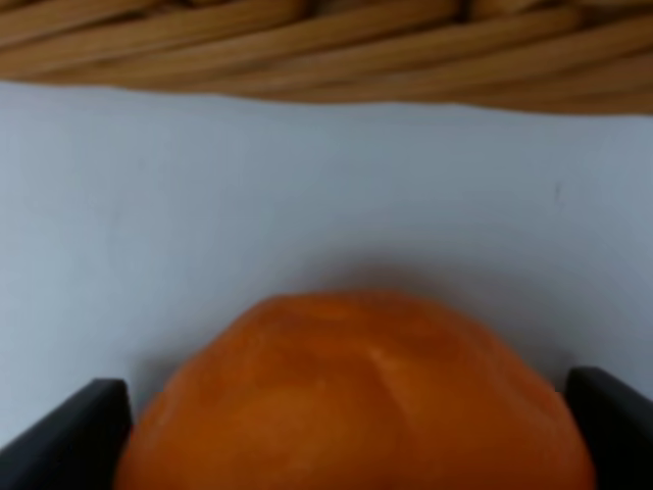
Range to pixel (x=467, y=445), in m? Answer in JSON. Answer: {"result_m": 0.077}
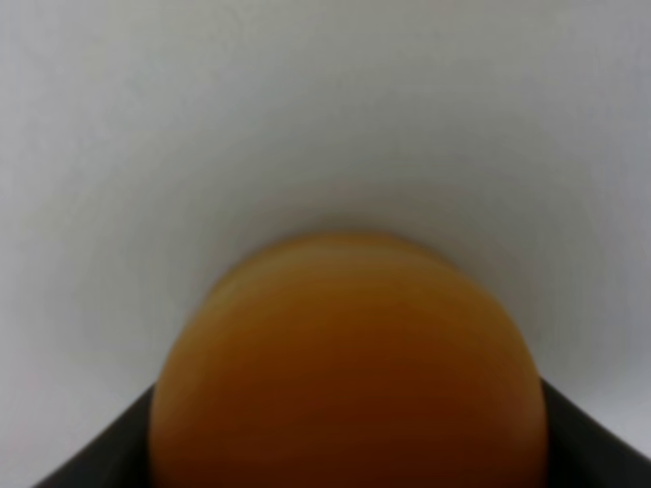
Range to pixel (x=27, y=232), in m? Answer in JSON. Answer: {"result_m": 0.113}
